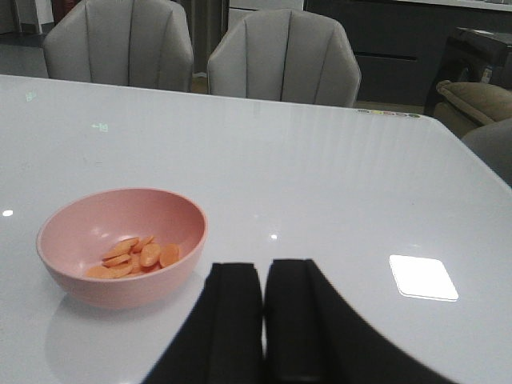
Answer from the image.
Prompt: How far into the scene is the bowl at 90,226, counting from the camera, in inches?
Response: 14.7 inches.

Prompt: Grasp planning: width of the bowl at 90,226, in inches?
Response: 4.8 inches.

